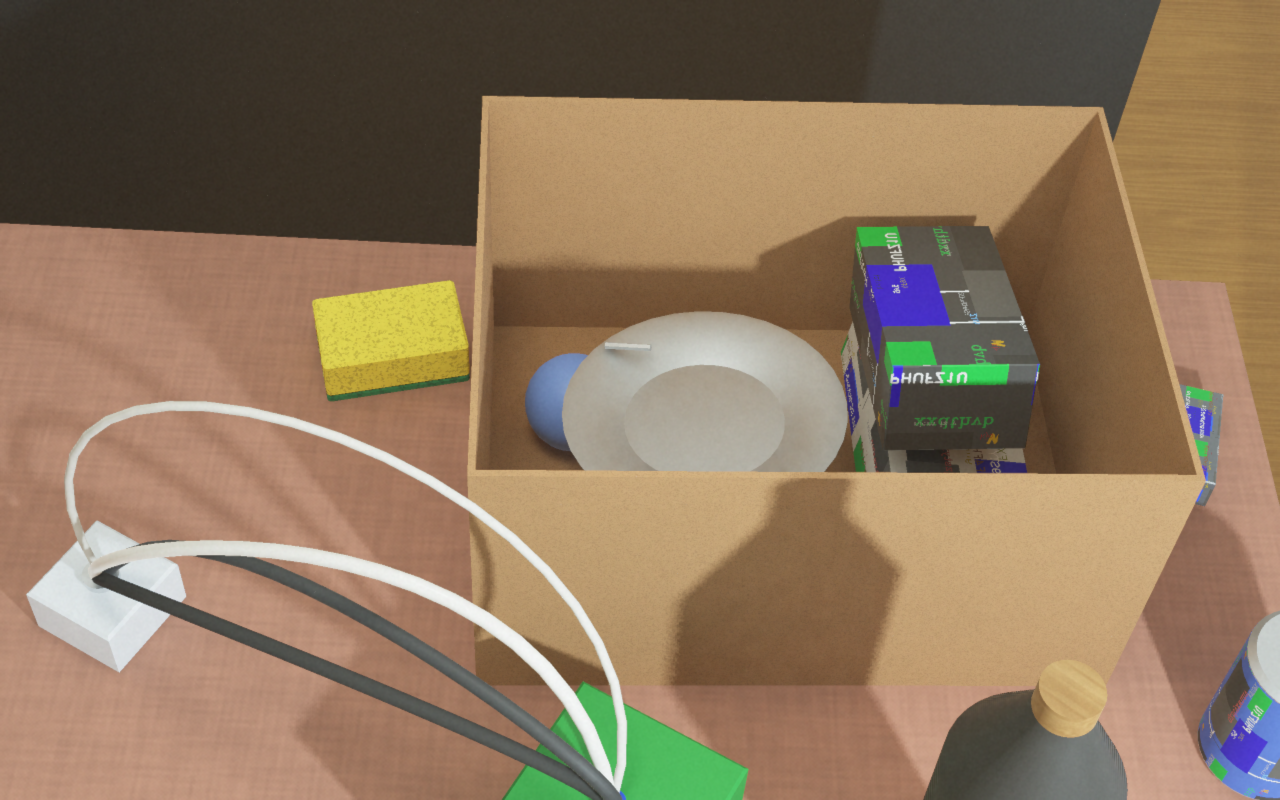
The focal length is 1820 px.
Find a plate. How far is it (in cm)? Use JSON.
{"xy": [705, 399], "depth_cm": 118.8}
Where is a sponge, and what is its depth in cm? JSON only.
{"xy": [391, 340], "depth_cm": 126.2}
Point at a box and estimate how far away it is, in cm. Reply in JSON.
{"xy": [941, 339], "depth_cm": 111.7}
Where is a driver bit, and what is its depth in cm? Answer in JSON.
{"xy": [628, 346], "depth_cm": 119.9}
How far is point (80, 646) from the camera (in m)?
1.133
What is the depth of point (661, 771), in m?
0.988
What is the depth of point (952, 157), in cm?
120.3
